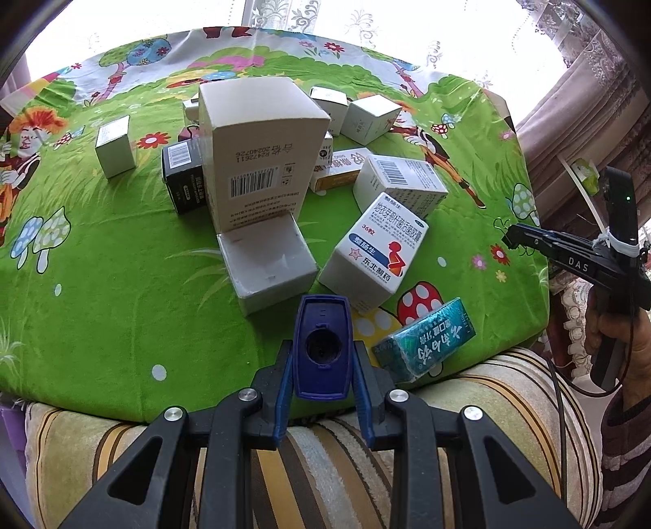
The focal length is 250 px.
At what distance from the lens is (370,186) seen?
17.9cm

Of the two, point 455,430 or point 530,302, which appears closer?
point 455,430

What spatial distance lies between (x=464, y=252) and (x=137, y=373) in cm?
28.3

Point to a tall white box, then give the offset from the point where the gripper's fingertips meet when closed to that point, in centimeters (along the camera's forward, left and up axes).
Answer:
(259, 151), offset (-4.0, 2.5, 8.8)

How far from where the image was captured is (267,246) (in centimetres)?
12.8

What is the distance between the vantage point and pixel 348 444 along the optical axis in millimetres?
105

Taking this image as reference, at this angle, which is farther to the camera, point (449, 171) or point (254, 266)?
point (449, 171)

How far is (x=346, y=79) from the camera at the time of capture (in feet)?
1.096

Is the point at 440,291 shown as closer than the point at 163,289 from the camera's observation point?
No

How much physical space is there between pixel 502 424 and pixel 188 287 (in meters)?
0.211

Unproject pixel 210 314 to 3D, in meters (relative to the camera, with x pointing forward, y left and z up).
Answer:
(0.139, 0.066, -0.020)

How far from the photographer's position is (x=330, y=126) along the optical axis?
230mm

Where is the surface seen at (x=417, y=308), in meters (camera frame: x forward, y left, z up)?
(0.177, -0.072, -0.020)

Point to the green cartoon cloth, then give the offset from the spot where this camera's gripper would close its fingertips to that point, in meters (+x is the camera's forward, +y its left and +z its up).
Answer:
(122, 285), offset (-0.002, 0.132, 0.032)

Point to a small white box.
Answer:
[266,267]

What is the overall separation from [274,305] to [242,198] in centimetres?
6.8

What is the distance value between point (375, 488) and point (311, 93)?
31.1 centimetres

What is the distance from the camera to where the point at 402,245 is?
144 mm

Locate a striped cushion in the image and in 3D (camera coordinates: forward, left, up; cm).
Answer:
(508, 390), at (12.8, -13.3, -7.7)

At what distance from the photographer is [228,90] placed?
83 millimetres

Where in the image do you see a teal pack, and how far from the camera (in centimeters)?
[424, 339], 13.5 centimeters

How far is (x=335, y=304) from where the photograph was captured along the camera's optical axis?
0.120 meters

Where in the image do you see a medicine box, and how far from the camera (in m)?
(375, 253), 0.136 m
